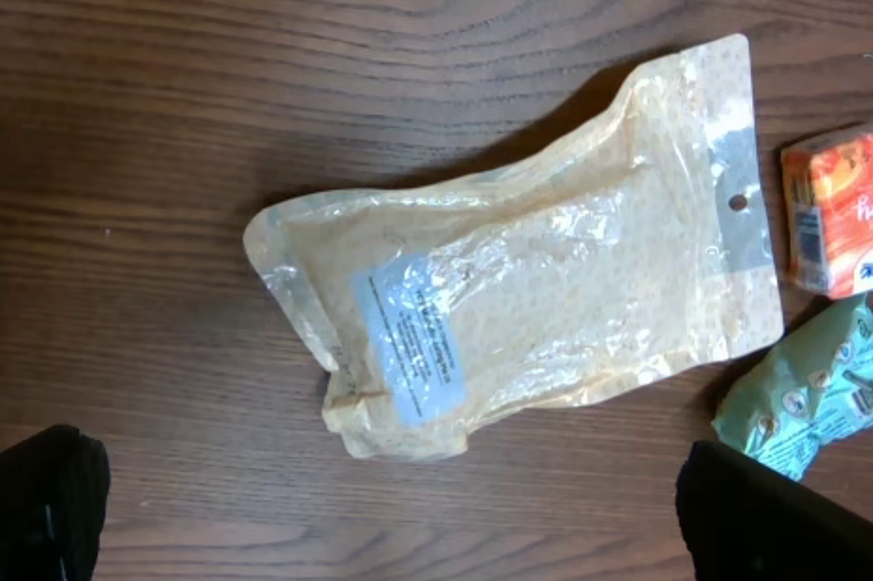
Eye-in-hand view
Q: find the forward offset of the teal packet at (825, 390) from the fingertips along the approach axis
In inches, please. Roughly is fine.
A: around 6 inches
Q: gap between jaw tips and the small orange packet at (855, 168) (inches)? Roughly is fine.
A: around 11 inches
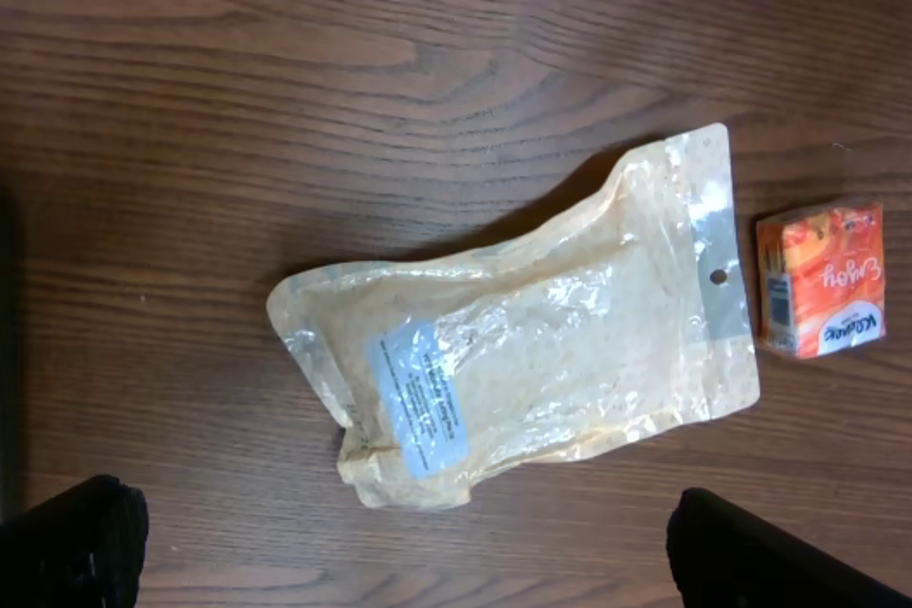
Q: find the forward offset of the small orange packet at (819, 242) from the fingertips along the approach axis
In inches, please. Roughly is fine.
A: around 8 inches
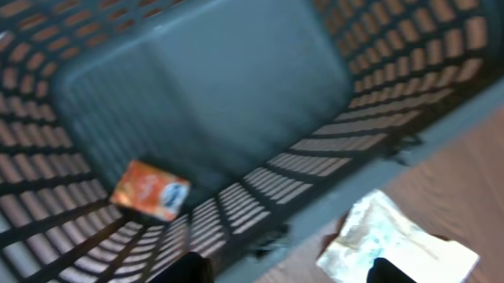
Q: find the forward offset of the grey plastic lattice basket at (272, 89) from the fingertips along the approach axis
In inches, please. Roughly is fine.
A: around 14 inches
